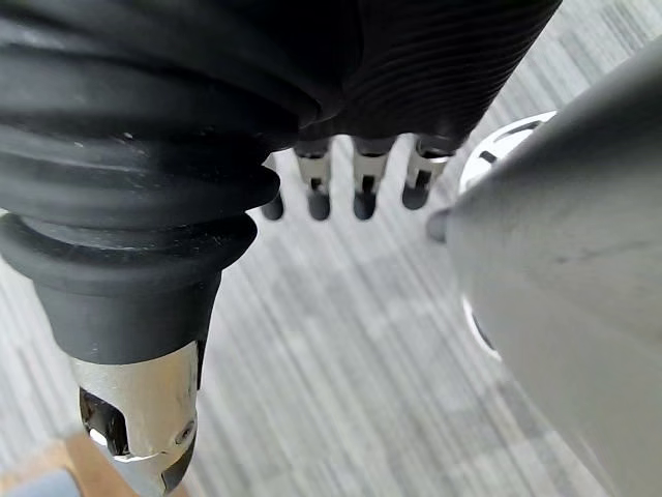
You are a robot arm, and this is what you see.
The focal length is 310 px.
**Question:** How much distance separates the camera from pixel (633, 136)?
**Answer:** 136 millimetres

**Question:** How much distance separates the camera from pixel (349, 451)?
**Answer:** 625 millimetres

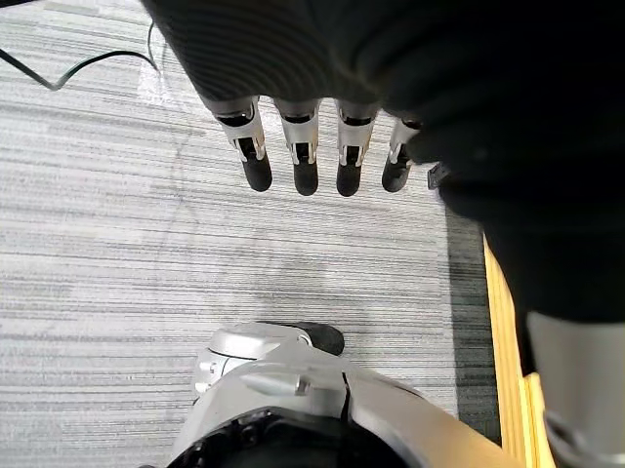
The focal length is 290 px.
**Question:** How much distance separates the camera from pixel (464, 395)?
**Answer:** 621 millimetres

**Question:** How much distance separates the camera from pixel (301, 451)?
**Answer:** 104 millimetres

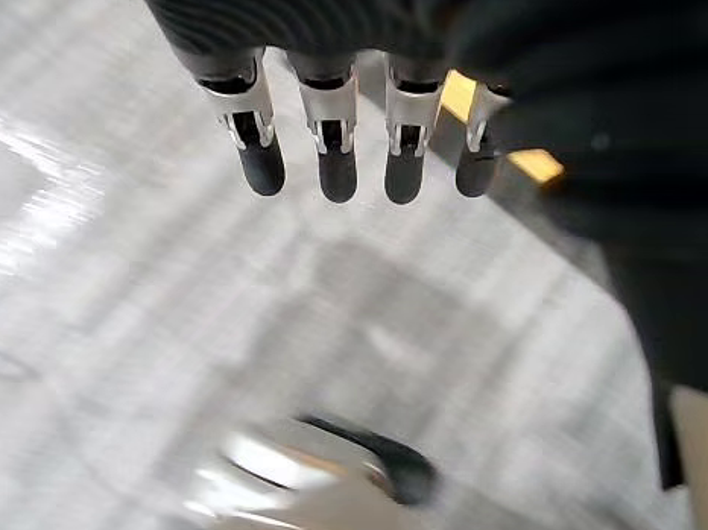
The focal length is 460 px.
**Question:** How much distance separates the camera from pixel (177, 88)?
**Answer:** 642 millimetres

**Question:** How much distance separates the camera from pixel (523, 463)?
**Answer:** 544 millimetres

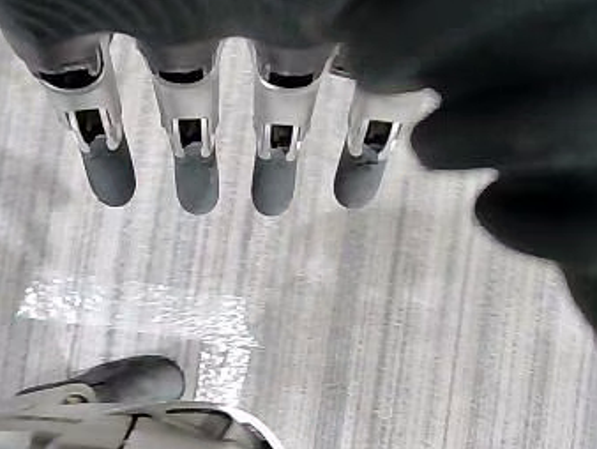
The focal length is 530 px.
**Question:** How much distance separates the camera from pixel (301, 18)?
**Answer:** 75 millimetres

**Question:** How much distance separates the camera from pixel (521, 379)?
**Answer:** 700 millimetres

